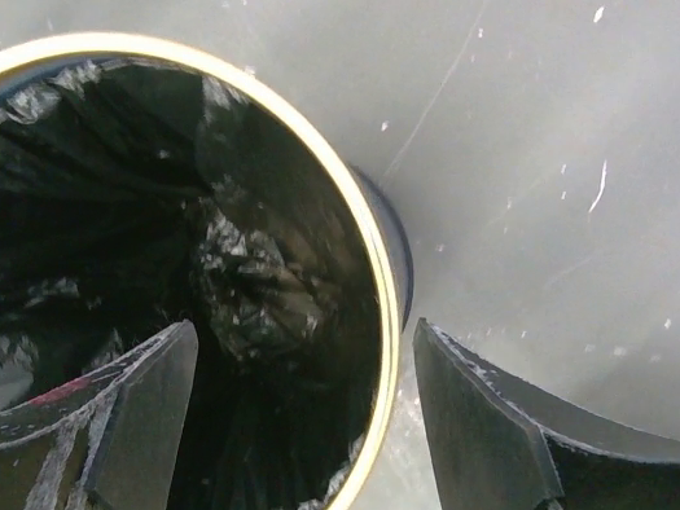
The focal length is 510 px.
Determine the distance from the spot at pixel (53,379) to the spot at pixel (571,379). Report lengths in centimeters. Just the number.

38.2

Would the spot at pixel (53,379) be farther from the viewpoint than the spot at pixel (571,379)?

No.

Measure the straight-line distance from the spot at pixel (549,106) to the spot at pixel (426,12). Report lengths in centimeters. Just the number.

12.8

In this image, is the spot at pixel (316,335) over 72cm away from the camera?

No.

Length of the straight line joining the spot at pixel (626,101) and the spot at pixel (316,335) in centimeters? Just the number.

30.7

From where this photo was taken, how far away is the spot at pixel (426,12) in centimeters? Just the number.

42.8

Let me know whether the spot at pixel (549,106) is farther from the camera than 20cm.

Yes.

